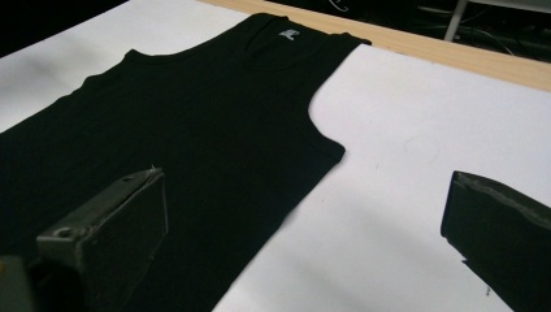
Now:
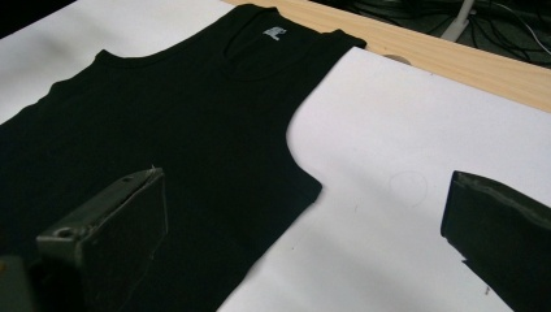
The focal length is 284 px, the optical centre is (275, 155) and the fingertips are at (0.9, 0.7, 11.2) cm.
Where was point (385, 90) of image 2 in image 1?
[393, 75]
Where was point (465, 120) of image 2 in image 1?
[467, 97]
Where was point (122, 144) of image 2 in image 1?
[156, 123]
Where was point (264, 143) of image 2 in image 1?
[289, 118]
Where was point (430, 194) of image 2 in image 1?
[442, 154]
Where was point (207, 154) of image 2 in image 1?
[236, 127]
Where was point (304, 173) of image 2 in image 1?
[328, 140]
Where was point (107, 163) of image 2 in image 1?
[143, 138]
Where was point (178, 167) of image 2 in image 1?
[210, 139]
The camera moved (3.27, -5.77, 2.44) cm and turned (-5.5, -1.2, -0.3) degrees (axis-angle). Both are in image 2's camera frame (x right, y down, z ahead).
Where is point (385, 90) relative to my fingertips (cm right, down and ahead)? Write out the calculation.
Match in image 1: (393, 75)
Lens distortion: small
Corrected for the turn = (393, 75) rotated by (5.5, 1.2, 0.3) degrees = (405, 44)
Disparity in y = 44 - 90 = -46 px
Pixels from centre = 44 - 155 = -111 px
Depth = (focal length * move down - pixels from centre * move ahead) / disparity = (284 * (-5.77) - (-111) * 2.44) / (-46) = (-1638.68 - (-270.84)) / (-46) = -1367.84 / (-46) = 29.7 cm
Right of the camera ≈ 11.7 cm
Down from the camera ≈ -6.9 cm
From the fingertips = (right, down, depth) - fingertips = (11.7, -6.9, 29.7) - (0.9, 0.7, 11.2) = (10.8, -7.6, 18.5) cm
Between the fingers? no
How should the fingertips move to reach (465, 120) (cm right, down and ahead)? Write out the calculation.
Match in image 1: (467, 97)
Lens distortion: small
Corrected for the turn = (467, 97) rotated by (5.5, 1.2, 0.3) degrees = (481, 68)
Disparity in y = 68 - 120 = -52 px
Pixels from centre = 68 - 155 = -87 px
Depth = (focal length * move down - pixels from centre * move ahead) / disparity = (284 * (-5.77) - (-87) * 2.44) / (-52) = (-1638.68 - (-212.28)) / (-52) = -1426.4 / (-52) = 27.4 cm
Right of the camera ≈ 18.6 cm
Down from the camera ≈ -3.5 cm
From the fingertips = (right, down, depth) - fingertips = (18.6, -3.5, 27.4) - (0.9, 0.7, 11.2) = (17.7, -4.2, 16.2) cm
Between the fingers? no
